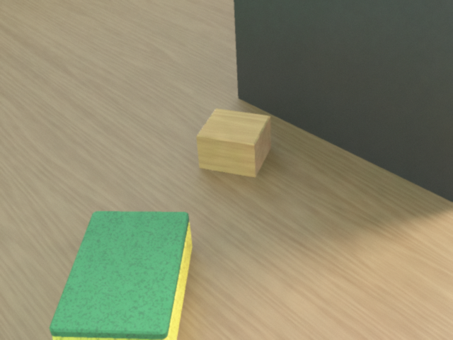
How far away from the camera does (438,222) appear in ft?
1.283

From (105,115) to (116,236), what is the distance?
0.624 ft

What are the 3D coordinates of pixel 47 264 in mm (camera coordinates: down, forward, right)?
(58, 378, -110)

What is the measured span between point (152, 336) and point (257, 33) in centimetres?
26.5

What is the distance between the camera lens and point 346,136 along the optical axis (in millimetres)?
452

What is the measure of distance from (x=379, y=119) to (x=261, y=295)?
6.08 inches

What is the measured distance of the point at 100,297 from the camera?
12.43 inches

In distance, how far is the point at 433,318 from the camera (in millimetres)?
330

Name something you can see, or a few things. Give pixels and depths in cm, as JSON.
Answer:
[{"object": "sponge", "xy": [127, 278], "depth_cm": 32.6}]

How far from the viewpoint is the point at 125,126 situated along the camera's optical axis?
19.81 inches

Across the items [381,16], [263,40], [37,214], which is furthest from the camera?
[263,40]

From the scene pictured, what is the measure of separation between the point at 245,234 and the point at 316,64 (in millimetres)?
139

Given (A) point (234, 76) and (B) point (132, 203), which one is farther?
(A) point (234, 76)

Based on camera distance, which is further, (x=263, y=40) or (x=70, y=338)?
(x=263, y=40)

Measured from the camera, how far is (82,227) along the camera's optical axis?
405 mm

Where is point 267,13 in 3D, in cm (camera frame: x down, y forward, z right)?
(-11.7, 45.7, 3.0)

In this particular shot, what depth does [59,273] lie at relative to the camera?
37.2 cm

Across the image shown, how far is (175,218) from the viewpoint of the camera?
0.363m
